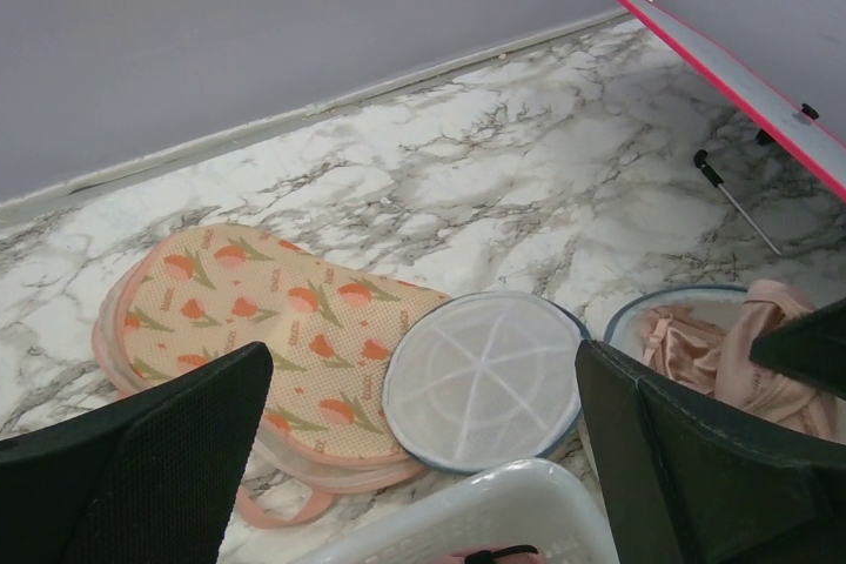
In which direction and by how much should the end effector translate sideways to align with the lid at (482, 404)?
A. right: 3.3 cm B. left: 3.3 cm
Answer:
A
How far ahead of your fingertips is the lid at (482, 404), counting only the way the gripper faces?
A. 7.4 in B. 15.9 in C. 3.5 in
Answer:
C
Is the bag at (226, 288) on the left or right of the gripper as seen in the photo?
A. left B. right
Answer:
A
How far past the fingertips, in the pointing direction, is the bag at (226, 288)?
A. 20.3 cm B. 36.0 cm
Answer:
A
